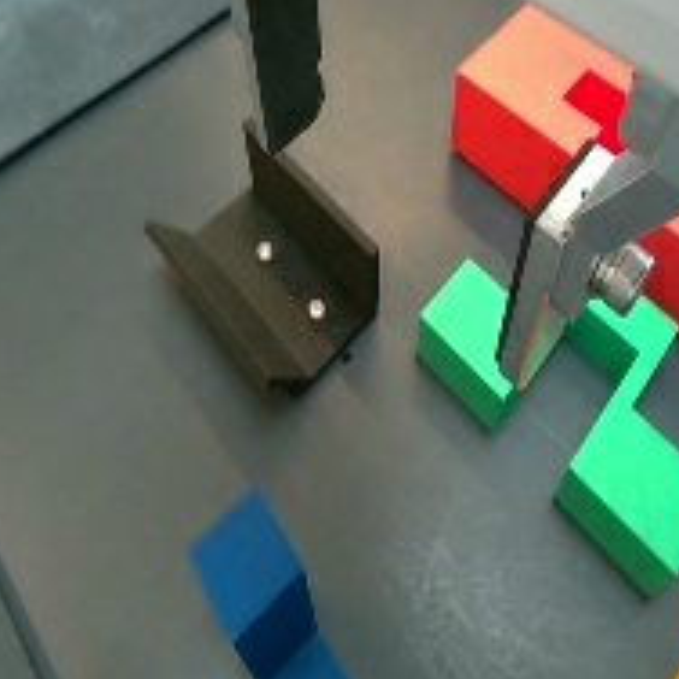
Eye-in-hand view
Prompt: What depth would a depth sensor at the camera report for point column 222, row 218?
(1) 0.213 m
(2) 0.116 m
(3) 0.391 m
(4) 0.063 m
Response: (3) 0.391 m

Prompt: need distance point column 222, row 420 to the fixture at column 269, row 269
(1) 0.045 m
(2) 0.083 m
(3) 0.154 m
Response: (2) 0.083 m

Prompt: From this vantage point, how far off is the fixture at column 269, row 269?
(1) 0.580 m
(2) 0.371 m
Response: (2) 0.371 m

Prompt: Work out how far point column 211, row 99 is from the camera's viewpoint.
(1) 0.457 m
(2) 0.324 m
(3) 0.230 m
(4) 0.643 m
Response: (1) 0.457 m

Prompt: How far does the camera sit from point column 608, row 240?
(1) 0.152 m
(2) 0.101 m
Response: (2) 0.101 m

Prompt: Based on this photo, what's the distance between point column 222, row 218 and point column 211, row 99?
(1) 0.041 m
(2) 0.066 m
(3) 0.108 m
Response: (3) 0.108 m

